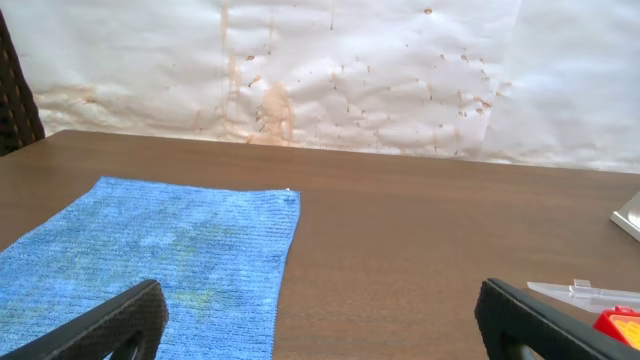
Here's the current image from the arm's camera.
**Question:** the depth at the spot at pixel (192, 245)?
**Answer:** 36.5 cm

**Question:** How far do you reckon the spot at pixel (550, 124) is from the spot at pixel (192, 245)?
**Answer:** 64.2 cm

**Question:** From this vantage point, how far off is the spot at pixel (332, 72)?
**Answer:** 57.2 cm

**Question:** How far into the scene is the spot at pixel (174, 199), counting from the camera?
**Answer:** 44.1 cm

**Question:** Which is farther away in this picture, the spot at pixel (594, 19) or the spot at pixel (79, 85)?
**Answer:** The spot at pixel (79, 85)

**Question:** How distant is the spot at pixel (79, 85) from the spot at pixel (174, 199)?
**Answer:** 36.2 cm

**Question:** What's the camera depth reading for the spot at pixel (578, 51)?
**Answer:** 53.7 cm

